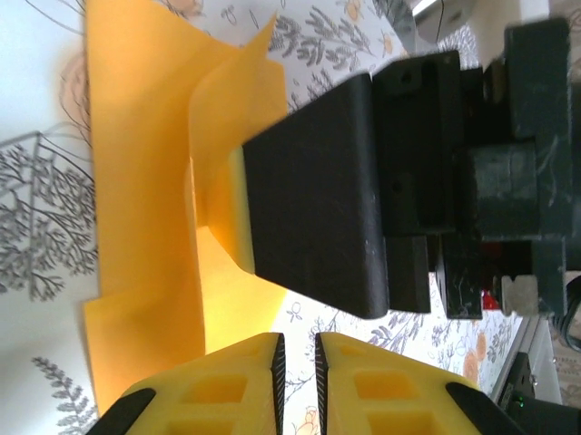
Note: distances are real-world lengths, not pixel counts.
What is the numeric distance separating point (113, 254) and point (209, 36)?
3.86 inches

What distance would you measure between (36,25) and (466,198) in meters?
0.129

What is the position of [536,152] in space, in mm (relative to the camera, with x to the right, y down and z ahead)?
(48, -13, 69)

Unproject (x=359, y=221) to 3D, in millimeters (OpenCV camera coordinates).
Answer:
(16, 1, 85)

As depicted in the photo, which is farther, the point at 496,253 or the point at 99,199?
the point at 99,199

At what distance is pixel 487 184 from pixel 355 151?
0.029 meters

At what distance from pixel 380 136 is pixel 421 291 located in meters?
0.041

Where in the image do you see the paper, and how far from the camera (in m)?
(136,181), 0.121 m

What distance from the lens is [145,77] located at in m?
0.127

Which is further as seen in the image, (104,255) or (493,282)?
(104,255)

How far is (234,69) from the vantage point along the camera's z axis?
0.154 m

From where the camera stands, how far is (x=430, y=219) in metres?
0.090

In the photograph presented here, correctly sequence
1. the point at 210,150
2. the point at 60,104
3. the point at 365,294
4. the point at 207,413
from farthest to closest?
the point at 210,150
the point at 60,104
the point at 365,294
the point at 207,413

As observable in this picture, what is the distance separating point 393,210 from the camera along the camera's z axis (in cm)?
9.0

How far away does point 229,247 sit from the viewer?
0.345ft

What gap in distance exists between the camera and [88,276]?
0.108m

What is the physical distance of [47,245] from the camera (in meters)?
0.101

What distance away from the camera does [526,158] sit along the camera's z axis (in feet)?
0.227
